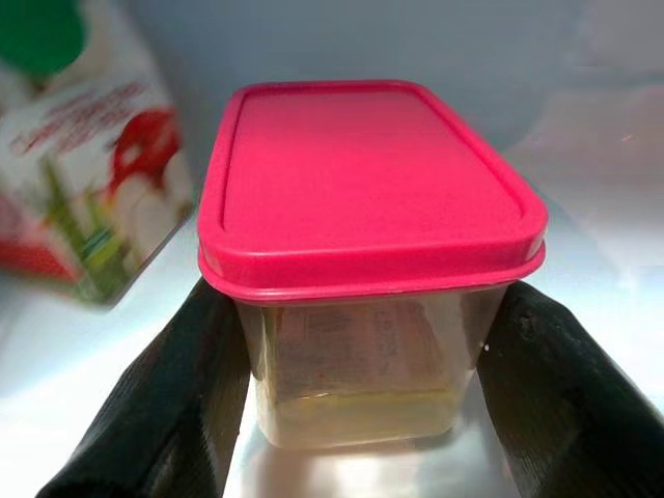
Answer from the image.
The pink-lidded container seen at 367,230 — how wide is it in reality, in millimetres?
Approx. 59 millimetres.
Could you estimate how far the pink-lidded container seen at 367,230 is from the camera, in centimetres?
Approx. 7.1 centimetres.
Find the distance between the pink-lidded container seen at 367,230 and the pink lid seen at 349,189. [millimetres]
Approx. 16 millimetres.
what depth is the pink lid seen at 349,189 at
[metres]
Approx. 0.084 metres.
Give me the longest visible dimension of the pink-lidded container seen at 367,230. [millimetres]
Approx. 109 millimetres.
